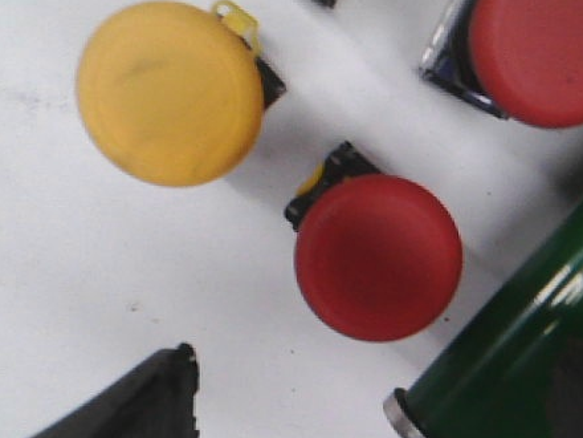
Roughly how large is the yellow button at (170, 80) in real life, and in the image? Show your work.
Physical size ~ 3.8 cm
Edge pixels: (170, 1), (170, 185)
Size in pixels = 185 - 1 = 184 px
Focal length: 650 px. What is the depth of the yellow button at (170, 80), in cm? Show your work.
Distance from the camera = focal length * physical size / size in pixels = 650 * 3.8 / 184 = 13.4 cm
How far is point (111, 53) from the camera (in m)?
0.135
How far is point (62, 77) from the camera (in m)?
0.202
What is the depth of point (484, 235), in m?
0.223
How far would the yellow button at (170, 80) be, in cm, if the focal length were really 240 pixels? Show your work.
Distance from the camera = focal length * physical size / size in pixels = 240 * 3.8 / 184 = 5.0 cm
